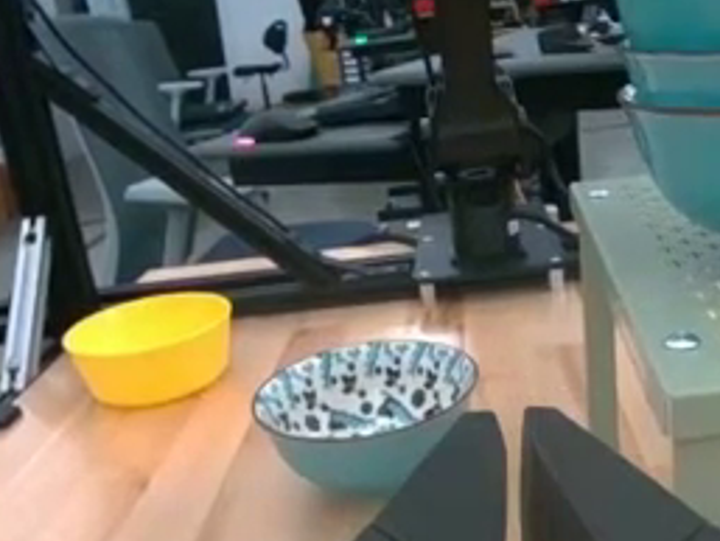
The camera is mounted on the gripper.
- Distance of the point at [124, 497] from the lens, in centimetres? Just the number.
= 51.9
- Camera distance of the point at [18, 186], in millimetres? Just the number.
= 764
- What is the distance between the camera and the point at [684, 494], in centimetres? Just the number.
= 21.5
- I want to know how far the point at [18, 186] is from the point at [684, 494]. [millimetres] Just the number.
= 666
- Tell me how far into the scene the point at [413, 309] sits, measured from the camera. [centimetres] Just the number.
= 74.6
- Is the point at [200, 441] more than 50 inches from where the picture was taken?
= no
